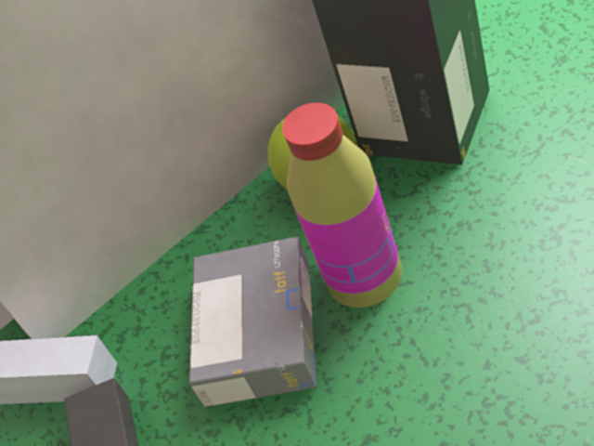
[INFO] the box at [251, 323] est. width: 2.8 inches
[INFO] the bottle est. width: 1.9 inches
